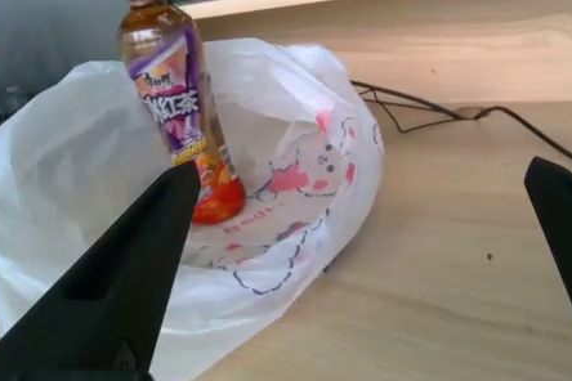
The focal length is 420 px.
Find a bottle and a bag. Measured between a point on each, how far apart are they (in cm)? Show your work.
Bottle: pixel (174, 101), depth ≈ 35.9 cm
Bag: pixel (40, 204), depth ≈ 33.7 cm
Difference across the image ≈ 13.3 cm
Depth difference = 35.9 - 33.7 = 2.2 cm
Straight-line distance = √(difference across the image² + depth difference²) = √(13.3² + 2.2²) = 13.5 cm
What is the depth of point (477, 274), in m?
0.295
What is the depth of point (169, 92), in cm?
35.5
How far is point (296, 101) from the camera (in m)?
0.434
